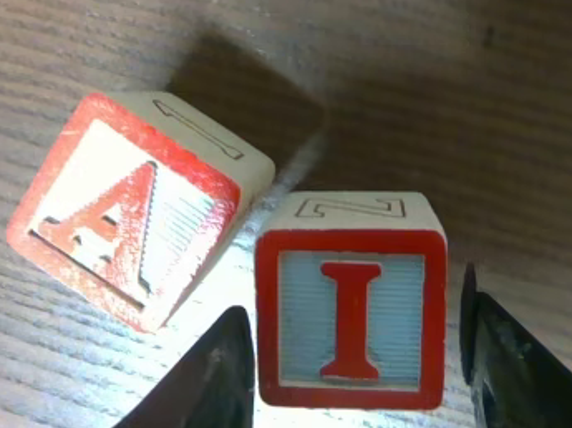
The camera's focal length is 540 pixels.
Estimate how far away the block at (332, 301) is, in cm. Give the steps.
Real size ≈ 2.9 cm
Edge pixels: (257, 301), (443, 301)
Size in pixels = 443 − 257 = 186 px
Depth = focal length × real size / size in pixels = 540 × 2.9 / 186 = 8.4 cm
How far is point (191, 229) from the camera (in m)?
0.086
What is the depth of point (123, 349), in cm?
12.0
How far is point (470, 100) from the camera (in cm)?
11.1
